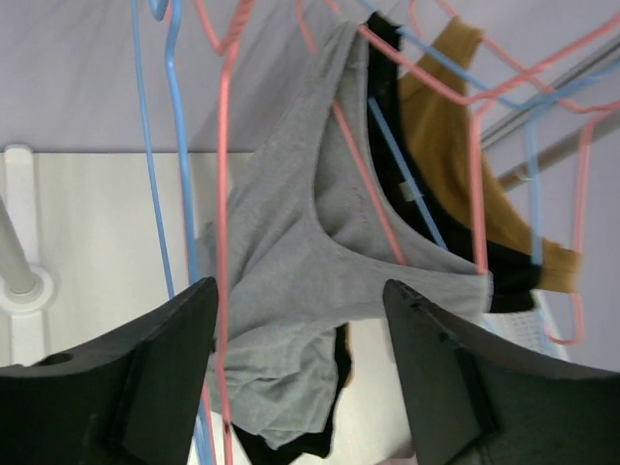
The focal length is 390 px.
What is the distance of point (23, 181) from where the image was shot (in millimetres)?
477

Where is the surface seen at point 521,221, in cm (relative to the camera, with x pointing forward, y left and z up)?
(38.4, -21.0, 1.2)

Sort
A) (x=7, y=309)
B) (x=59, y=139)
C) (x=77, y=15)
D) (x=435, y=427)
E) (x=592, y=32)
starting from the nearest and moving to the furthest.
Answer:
(x=435, y=427) → (x=77, y=15) → (x=7, y=309) → (x=59, y=139) → (x=592, y=32)

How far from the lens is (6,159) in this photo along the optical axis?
1.557 ft

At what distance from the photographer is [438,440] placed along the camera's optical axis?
8.7 centimetres

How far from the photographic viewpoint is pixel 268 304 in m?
0.452

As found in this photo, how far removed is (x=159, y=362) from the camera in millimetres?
85

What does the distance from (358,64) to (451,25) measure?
0.132m

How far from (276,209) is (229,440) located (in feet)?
0.969

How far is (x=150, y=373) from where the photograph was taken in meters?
0.080

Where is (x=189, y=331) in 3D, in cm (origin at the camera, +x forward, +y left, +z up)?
(10.6, 3.3, -2.7)

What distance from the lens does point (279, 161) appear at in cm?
41.6

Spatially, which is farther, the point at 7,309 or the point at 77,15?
the point at 7,309

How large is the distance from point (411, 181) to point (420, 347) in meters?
0.294

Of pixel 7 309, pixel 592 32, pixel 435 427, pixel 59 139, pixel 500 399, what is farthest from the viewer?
pixel 592 32

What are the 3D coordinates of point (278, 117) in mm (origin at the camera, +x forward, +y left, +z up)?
(594, 48, 176)

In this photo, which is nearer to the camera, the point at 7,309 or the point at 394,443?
the point at 7,309

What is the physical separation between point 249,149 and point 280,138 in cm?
26.8

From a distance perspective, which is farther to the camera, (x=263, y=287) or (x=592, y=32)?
(x=592, y=32)

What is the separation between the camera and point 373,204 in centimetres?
34.4

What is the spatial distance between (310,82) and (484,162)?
7.59 inches

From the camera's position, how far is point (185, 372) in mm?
103
